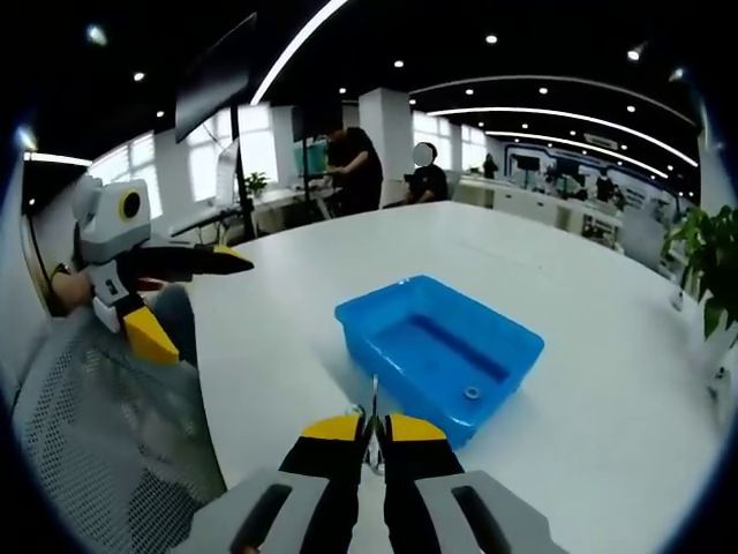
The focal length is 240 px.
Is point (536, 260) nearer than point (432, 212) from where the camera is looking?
Yes

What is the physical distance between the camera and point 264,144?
3212 mm

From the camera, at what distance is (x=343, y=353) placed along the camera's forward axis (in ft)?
0.841

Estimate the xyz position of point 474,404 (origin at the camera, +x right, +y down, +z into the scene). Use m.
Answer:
(0.089, 0.095, 0.184)

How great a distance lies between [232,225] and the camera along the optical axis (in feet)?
6.278

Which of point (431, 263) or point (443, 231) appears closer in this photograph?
point (431, 263)

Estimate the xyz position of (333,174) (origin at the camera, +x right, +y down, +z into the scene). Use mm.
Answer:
(-311, -973, 1778)

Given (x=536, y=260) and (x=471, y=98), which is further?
(x=471, y=98)

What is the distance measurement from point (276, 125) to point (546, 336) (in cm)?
454.3

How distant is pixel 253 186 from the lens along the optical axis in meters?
2.519

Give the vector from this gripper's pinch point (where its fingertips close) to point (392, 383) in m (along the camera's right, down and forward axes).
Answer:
(0.012, 0.010, 0.063)

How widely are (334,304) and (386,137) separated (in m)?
3.860

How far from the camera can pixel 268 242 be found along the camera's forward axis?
0.654 metres

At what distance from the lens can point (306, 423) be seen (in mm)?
181

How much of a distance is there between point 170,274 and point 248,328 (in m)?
0.137

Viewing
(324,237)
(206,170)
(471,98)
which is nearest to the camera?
(324,237)

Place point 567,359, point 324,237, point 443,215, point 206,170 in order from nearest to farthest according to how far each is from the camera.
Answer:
point 567,359, point 324,237, point 443,215, point 206,170

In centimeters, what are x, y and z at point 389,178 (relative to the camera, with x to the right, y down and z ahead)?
(26.9, -188.1, 358.7)

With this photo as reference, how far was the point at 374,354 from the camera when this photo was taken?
7.80 inches

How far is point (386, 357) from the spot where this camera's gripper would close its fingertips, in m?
0.059

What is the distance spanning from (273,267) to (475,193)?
3.200 meters

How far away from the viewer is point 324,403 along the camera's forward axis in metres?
0.199

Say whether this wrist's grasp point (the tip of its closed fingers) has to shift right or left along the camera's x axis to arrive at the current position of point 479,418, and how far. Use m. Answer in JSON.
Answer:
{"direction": "right", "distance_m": 0.060}

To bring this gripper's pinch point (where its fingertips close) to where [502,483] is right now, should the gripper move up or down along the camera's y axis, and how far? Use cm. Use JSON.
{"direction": "down", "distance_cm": 7.5}

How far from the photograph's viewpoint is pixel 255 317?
1.051 ft

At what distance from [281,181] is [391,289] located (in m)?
4.219

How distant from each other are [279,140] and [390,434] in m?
4.511
